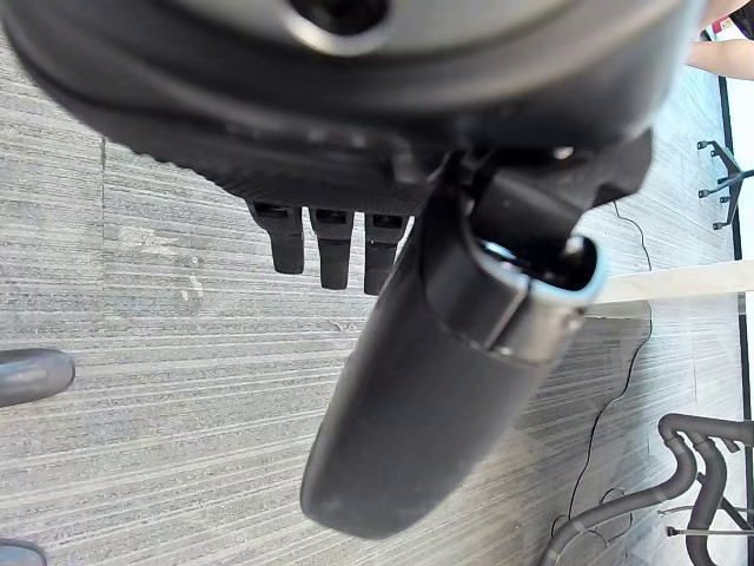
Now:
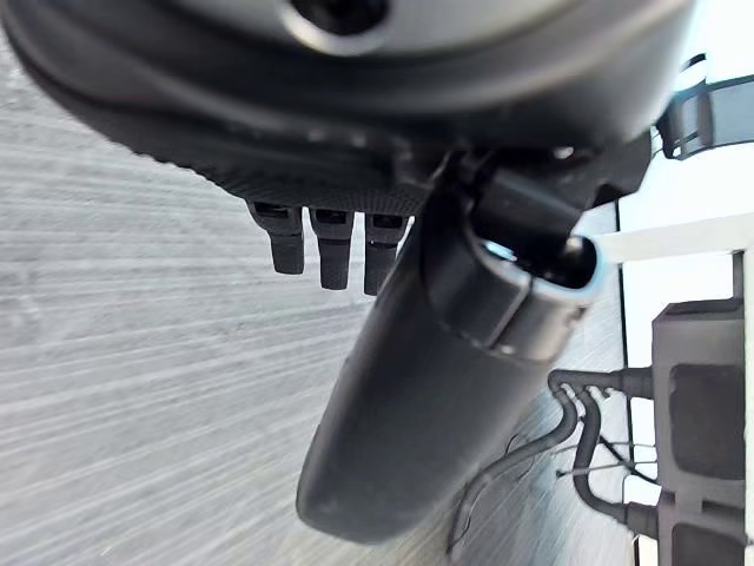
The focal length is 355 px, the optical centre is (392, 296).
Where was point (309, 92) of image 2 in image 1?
on the gripper
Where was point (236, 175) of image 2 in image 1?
on the gripper
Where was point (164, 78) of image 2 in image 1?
on the gripper
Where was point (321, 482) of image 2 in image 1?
on the gripper
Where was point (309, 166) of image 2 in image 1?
on the gripper
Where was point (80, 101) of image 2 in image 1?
on the gripper
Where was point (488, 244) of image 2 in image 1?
on the gripper
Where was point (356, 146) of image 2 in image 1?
on the gripper
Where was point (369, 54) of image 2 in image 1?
on the gripper
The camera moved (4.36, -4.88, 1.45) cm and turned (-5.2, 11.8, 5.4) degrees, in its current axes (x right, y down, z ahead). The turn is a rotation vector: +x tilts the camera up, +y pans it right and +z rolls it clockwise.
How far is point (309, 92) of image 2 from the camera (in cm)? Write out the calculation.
Same point in image 1: it moves with the camera, so can't triangulate
Depth by eye ≈ 4.5 cm
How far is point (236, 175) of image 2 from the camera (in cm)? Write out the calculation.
Same point in image 1: it moves with the camera, so can't triangulate
Depth by eye ≈ 6.6 cm
